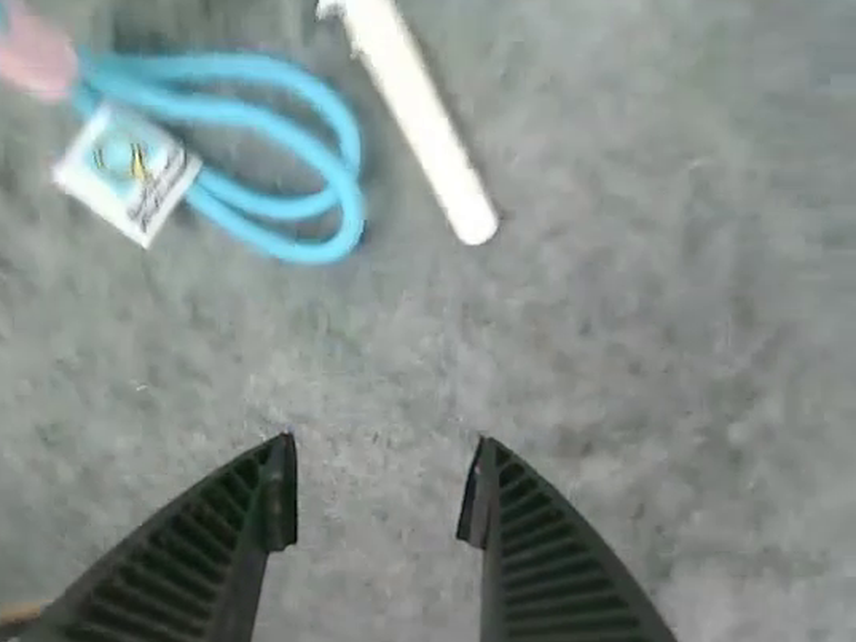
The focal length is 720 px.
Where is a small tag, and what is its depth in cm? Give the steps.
Pixel: (125, 164)
Edge pixels: (97, 213), (159, 126)
Apparent size = √((159 - 97)² + (213 - 126)²) = 107 px
True size ≈ 3.0 cm
Depth = focal length · true size / apparent size = 720 · 3.0 / 107 = 20.2 cm
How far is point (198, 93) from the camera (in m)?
0.20
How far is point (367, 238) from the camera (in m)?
0.21
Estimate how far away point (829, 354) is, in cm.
23.0
